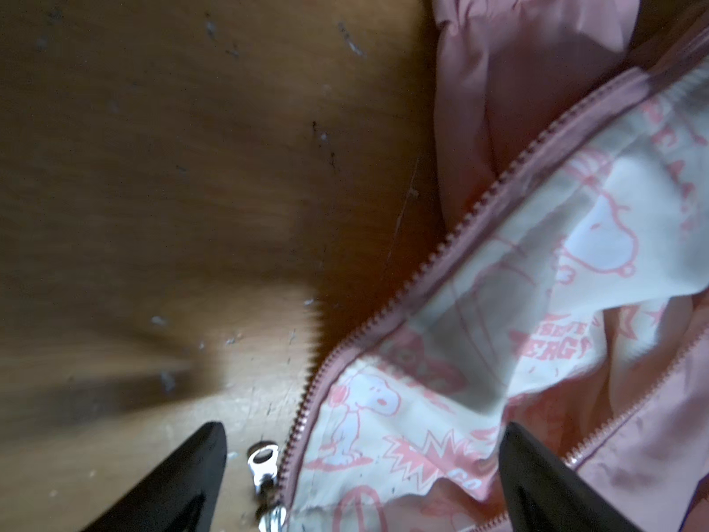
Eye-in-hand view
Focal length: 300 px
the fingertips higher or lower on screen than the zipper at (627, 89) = Lower.
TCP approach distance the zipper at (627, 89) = 3.7 cm.
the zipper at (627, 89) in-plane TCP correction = Right: 7.9 cm / up: 9.3 cm.
